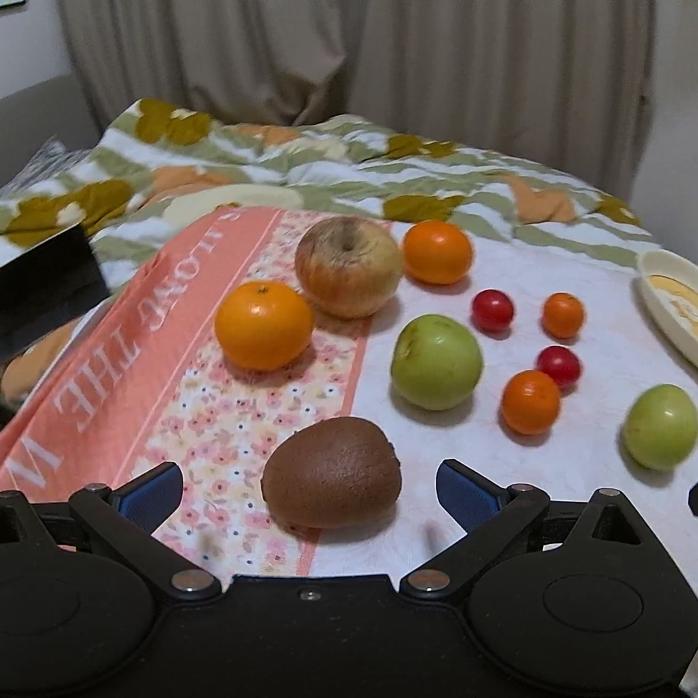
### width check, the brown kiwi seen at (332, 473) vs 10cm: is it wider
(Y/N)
N.

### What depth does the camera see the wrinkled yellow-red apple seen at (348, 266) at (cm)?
24cm.

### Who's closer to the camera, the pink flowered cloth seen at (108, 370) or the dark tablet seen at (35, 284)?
The pink flowered cloth.

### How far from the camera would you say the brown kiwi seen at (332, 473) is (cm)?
17cm.

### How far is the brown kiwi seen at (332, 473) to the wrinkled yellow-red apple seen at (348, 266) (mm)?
130mm.

